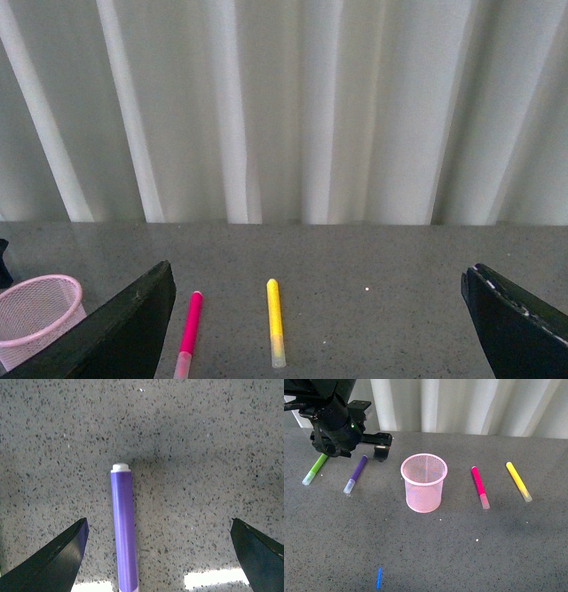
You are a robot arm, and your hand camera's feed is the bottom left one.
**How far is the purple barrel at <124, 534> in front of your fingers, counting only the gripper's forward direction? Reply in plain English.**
Only counting the approach direction, the purple barrel at <124, 534> is forward of the fingertip plane by 0.020 m.

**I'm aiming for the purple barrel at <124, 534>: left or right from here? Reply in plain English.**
The purple barrel at <124, 534> is positioned to the gripper's left.

